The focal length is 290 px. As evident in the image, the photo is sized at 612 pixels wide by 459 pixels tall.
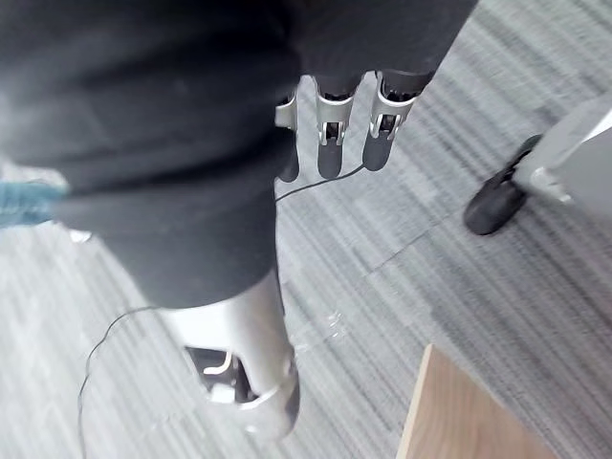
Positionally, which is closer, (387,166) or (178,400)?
(387,166)

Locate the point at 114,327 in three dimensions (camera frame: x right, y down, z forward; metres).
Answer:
(-0.591, 0.280, 0.924)

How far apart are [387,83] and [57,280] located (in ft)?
4.168

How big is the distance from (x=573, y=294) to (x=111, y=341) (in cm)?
119.9

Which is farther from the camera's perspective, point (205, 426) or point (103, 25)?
point (205, 426)

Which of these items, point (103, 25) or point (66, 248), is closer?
point (103, 25)

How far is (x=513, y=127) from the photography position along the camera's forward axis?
1.655ft

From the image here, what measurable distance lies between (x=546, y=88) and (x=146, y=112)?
26.38 inches

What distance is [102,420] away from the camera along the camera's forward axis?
1076mm

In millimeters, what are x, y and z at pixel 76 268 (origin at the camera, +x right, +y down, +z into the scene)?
(-736, 92, 952)

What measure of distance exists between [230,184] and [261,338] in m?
0.049

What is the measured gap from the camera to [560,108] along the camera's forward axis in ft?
1.571

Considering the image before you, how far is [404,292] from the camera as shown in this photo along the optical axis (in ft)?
1.954

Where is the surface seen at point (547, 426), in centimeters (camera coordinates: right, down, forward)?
(45.4, 34.1, 51.5)

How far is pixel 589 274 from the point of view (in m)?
0.480

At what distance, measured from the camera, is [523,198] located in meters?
0.494

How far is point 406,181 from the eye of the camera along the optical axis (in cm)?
57.7

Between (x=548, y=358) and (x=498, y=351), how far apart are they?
0.077 metres

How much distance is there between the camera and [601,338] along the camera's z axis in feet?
1.571

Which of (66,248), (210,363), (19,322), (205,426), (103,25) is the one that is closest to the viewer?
(103,25)

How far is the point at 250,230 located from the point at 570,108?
2.149 ft

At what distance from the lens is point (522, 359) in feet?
1.732

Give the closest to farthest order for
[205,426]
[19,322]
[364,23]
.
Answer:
[364,23] < [205,426] < [19,322]
